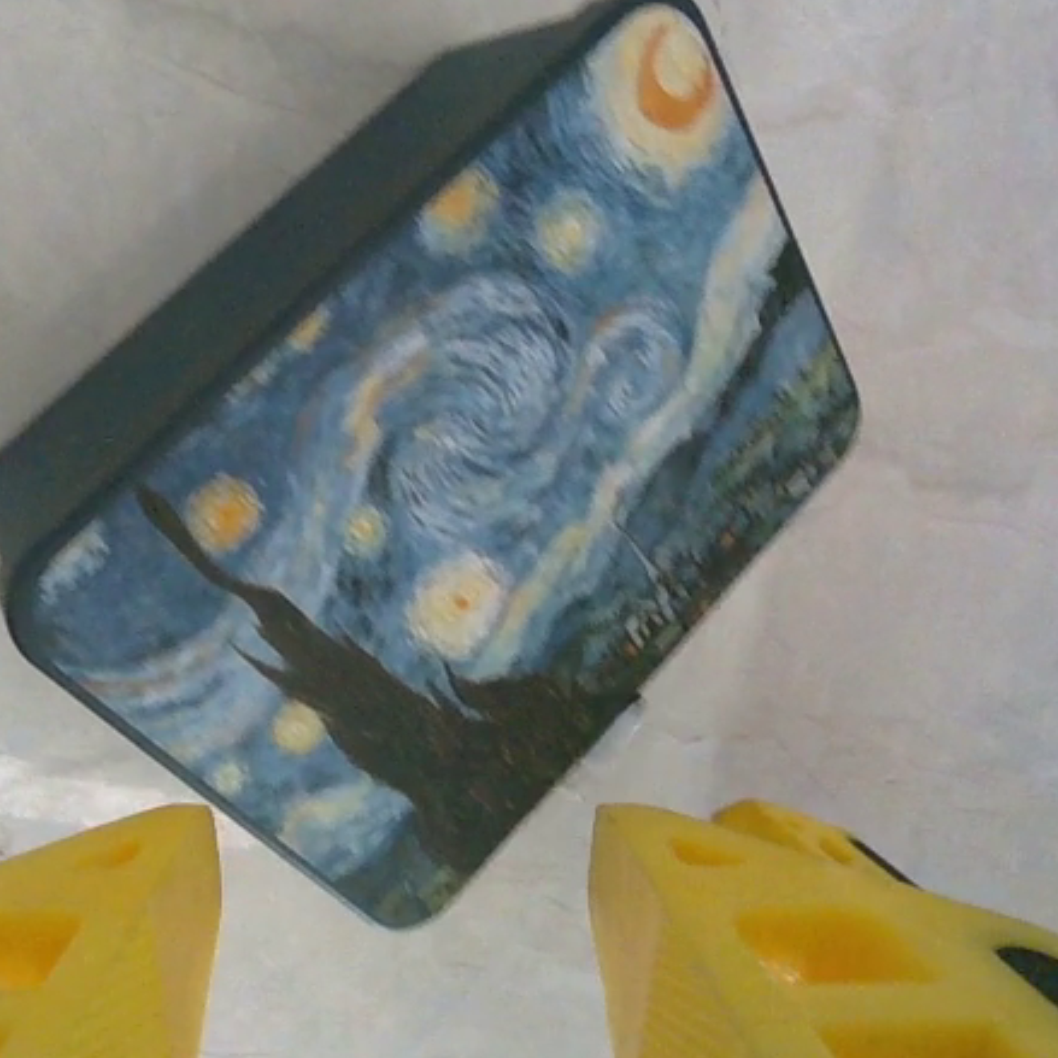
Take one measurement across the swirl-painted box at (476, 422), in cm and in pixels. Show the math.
Real size ≈ 17.1 cm
Edges: (148, 751), (753, 146)
Size in pixels = √((753 − 148)² + (751 − 146)²) = 856 px
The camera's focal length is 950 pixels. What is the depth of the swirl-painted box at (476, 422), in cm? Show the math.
Distance = focal length × real size ÷ size in pixels = 950 × 17.1 ÷ 856 = 19.0 cm
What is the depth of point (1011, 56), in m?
0.343
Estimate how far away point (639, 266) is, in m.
0.193
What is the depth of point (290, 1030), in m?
0.303
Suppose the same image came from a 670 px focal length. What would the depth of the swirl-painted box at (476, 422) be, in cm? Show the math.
Distance = focal length × real size ÷ size in pixels = 670 × 17.1 ÷ 856 = 13.4 cm
